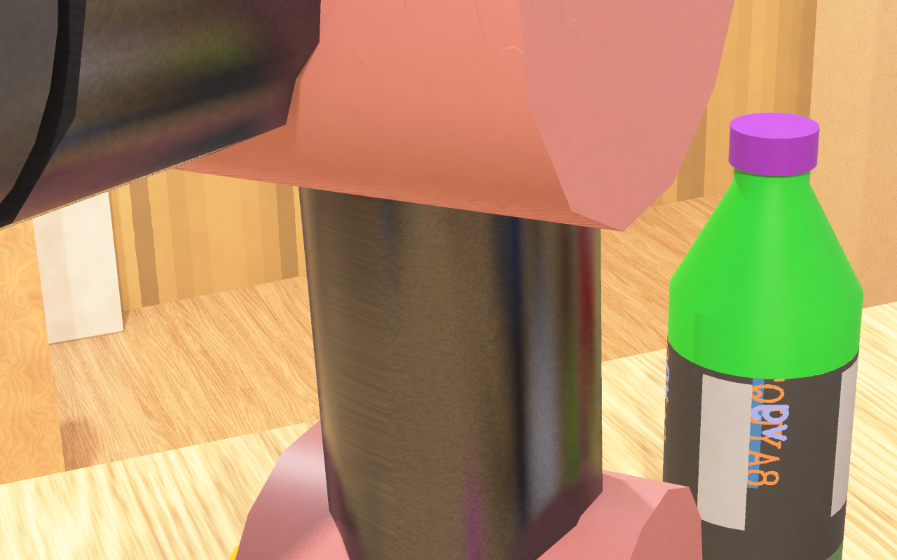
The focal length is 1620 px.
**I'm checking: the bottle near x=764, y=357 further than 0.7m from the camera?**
No

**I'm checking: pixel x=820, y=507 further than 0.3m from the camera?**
Yes

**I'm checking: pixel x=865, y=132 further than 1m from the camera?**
Yes

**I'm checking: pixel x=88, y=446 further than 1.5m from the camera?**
Yes

